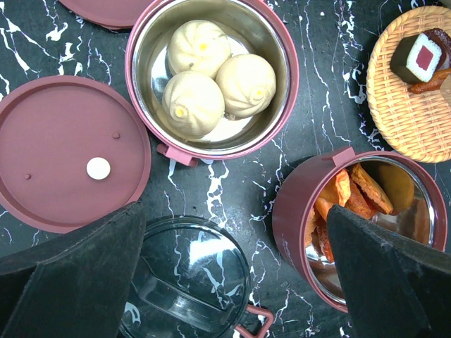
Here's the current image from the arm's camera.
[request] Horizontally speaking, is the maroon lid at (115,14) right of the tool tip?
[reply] no
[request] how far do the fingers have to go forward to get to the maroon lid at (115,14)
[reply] 21.3 cm
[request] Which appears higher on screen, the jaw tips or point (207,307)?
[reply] the jaw tips
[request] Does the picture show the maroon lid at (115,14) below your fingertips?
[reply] no
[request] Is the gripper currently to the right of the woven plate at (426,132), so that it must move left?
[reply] no
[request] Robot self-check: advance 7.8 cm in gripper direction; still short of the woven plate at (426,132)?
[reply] yes
